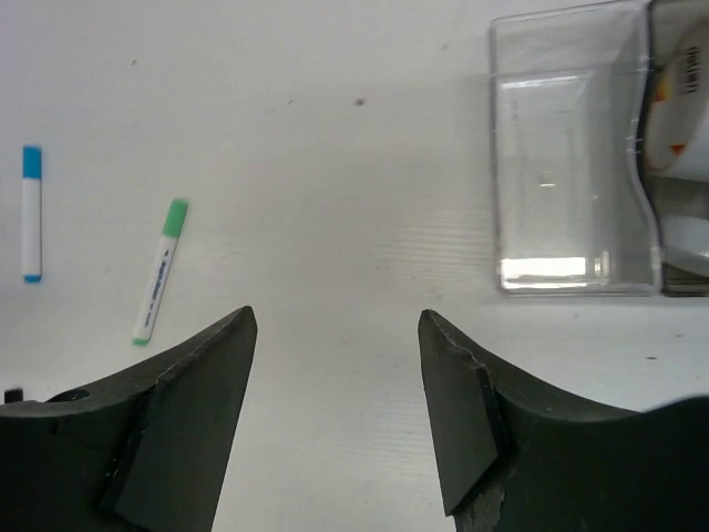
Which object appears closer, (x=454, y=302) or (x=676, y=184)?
(x=676, y=184)

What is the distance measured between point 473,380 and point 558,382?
0.772 feet

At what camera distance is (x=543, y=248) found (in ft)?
0.965

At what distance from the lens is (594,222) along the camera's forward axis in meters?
0.288

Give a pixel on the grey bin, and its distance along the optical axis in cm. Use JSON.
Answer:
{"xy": [565, 183], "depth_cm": 29.3}

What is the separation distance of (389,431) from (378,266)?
0.390 feet

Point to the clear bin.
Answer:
(571, 155)

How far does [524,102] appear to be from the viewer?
302mm

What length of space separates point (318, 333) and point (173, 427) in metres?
0.241

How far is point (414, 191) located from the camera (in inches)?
12.42

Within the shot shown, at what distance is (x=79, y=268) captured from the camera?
0.375m

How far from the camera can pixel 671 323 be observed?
0.902 ft

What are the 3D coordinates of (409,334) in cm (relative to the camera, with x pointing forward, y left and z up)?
(31.1, -3.9, -4.4)

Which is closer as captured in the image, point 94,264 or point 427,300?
point 427,300

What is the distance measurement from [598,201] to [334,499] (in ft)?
0.919

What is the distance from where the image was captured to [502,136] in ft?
0.997

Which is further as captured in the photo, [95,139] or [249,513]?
[95,139]

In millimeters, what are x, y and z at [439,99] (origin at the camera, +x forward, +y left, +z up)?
(315, -61, 126)

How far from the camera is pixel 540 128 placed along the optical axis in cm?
29.9
